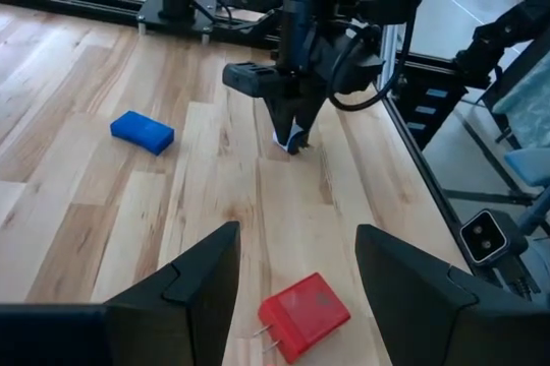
How far ahead of your fingertips is the red block, counting only the way the gripper faces, in inches?
Answer: 4.0 inches.
sideways + vertical offset from gripper axis to the red block
(in inches)
Answer: Right 0.6 inches, down 4.7 inches.
